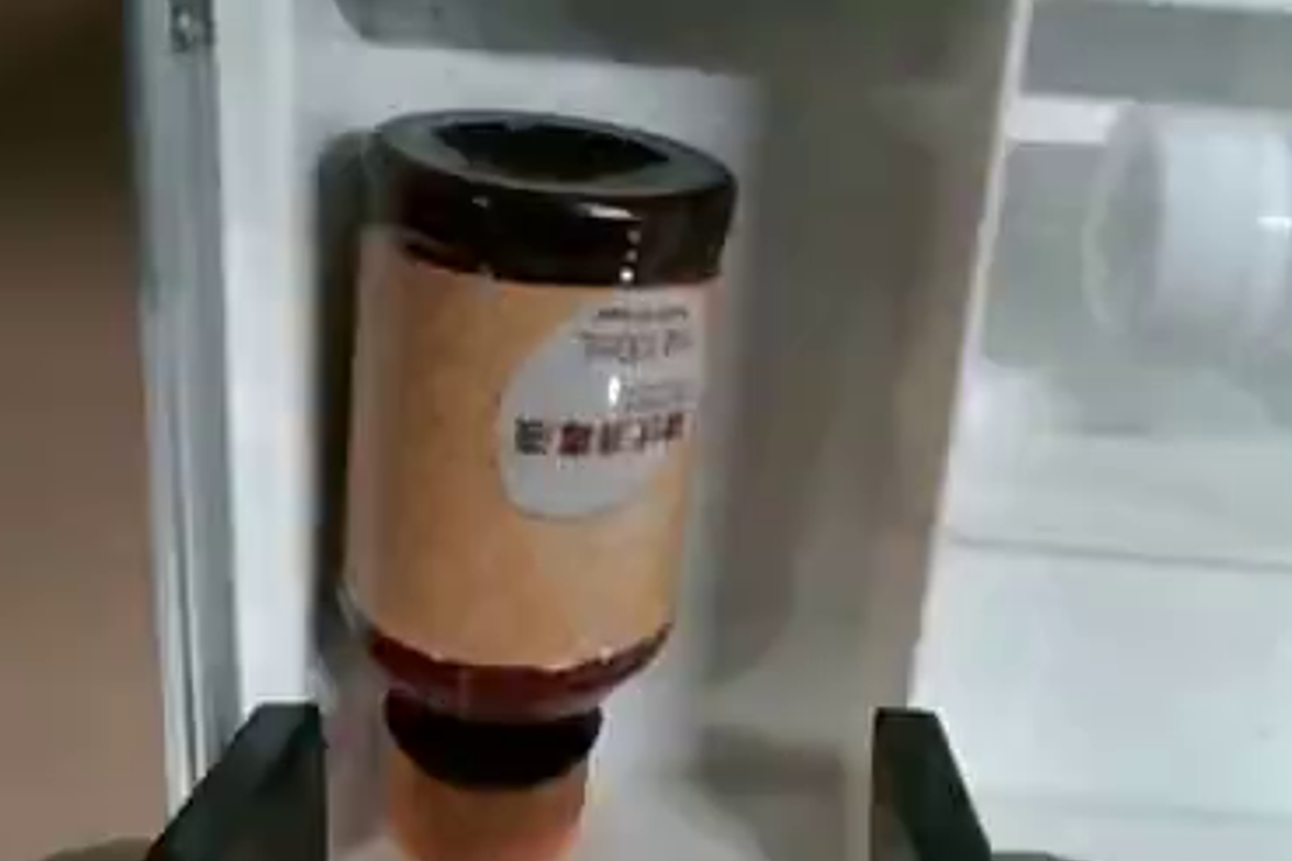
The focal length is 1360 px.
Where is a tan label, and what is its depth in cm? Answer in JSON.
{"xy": [523, 407], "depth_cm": 15.2}
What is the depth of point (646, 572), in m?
0.166
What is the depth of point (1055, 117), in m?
0.172
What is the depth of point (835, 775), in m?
0.214
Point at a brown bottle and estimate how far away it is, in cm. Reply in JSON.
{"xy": [540, 250], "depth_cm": 14.7}
